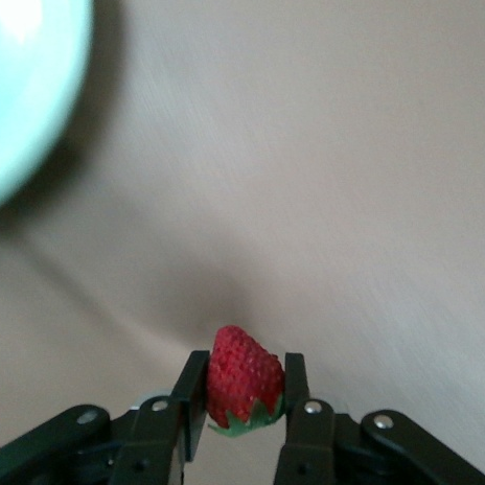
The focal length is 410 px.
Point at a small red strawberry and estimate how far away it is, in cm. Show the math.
Position in the image: (246, 375)
Opposite edges: (245, 332), (245, 431)
Span in pixels = 431 - 332 = 99 px
Real span ≈ 3.3 cm
Distance = focal length × real span / span in pixels = 410 × 3.3 / 99 = 13.7 cm
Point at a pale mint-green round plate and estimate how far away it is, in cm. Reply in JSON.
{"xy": [12, 41], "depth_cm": 17.0}
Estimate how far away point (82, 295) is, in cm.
18.5
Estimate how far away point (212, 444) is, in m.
0.193
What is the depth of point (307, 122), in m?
0.184
